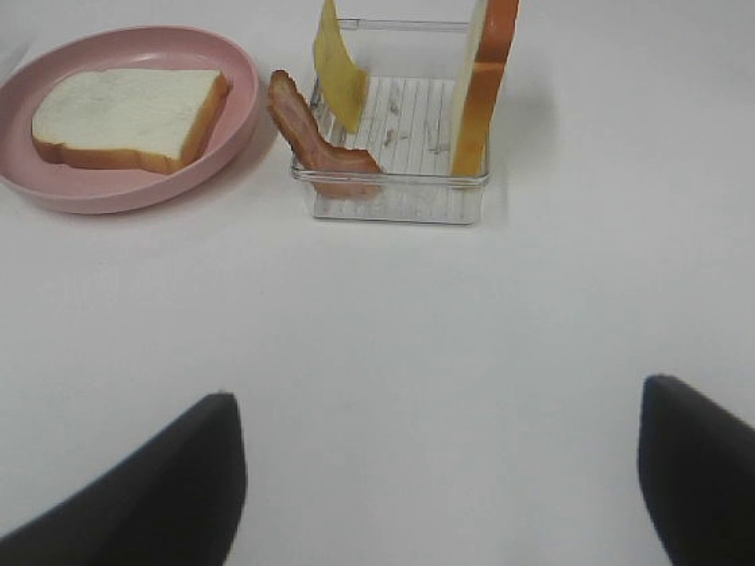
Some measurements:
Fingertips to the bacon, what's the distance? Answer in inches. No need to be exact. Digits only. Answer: 14
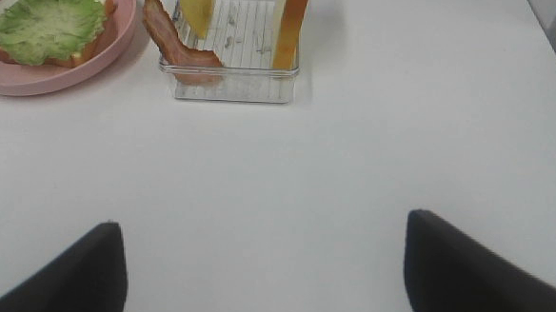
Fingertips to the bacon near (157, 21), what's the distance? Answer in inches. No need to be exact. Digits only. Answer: 14
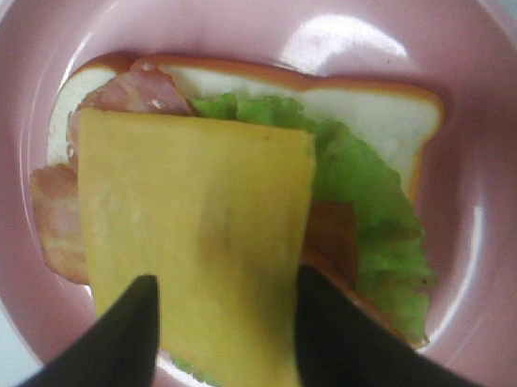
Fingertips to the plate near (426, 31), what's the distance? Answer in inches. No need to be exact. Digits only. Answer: 4
